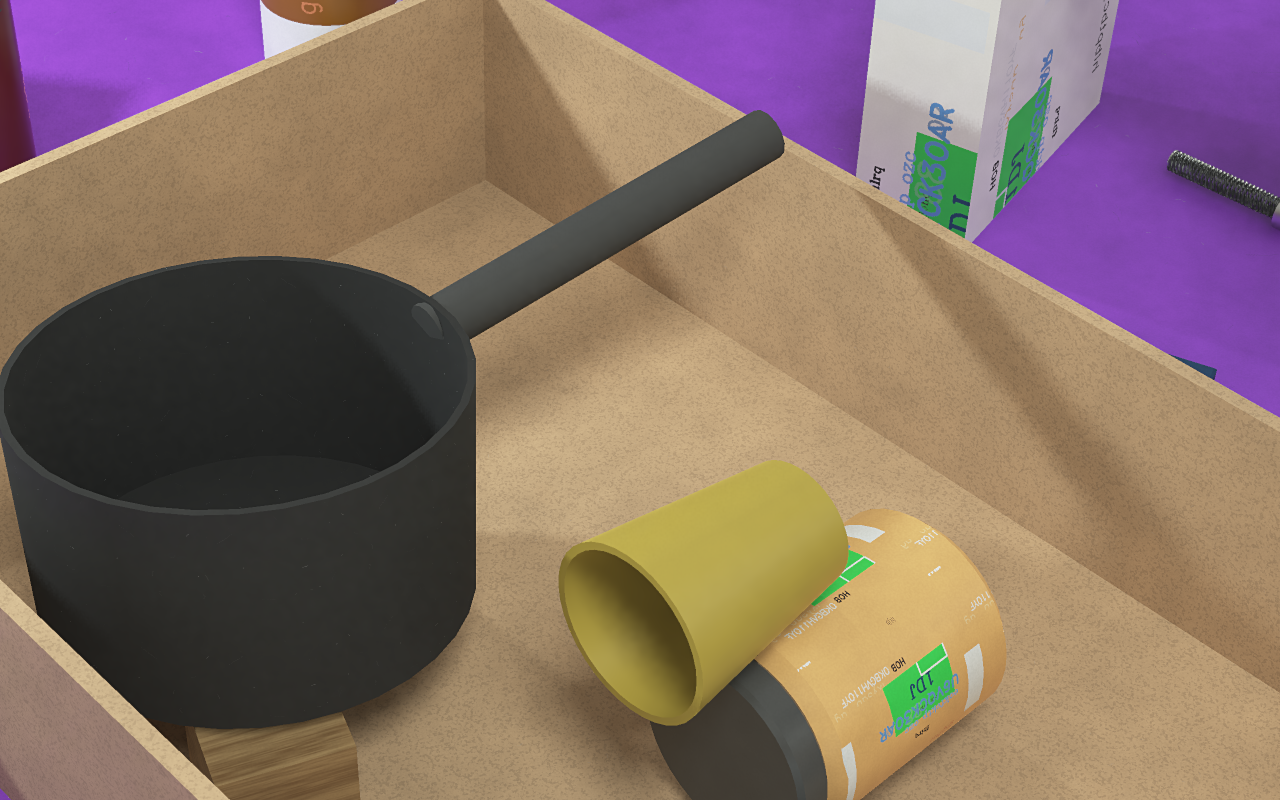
Q1. What's the camera's distance to the cup at (711, 579)? I need it in millimeters. A rough figure will do. Reply in plain English.
A1. Close to 726 millimeters.

Q2. What's the depth of the pot at (280, 427) in this frame? I need it in millimeters. A rough figure will do. Reply in plain English.
A2. Close to 910 millimeters.

Q3. Measure the pot at (280, 427) to the jar at (851, 675), straight line. I need it in millimeters. A rough figure will do. Reply in plain English.
A3. 270 millimeters or so.

Q4. From where the camera sits, does the jar at (851, 675) lie nearer than the bolt at (1225, 185)? Answer yes or no.
A4. yes

Q5. How much distance separates the camera from the spot at pixel (1023, 406)? I need it in millimeters. A rough figure will do. Reply in plain English.
A5. Approximately 919 millimeters.

Q6. Work out how far the bolt at (1225, 185) is from the cup at (711, 579). I need it in millimeters. A rough figure will do. Reply in plain English.
A6. Around 525 millimeters, point to point.

Q7. Find the depth of the spot at pixel (631, 496). I need it in millimeters. A rough figure will do. Reply in plain English.
A7. Looks like 959 millimeters.

Q8. Can you measure the spot at pixel (369, 765) to the spot at pixel (453, 625)? I need it in millimeters. A rough figure will do. Reply in plain English.
A8. It comes to 65 millimeters.

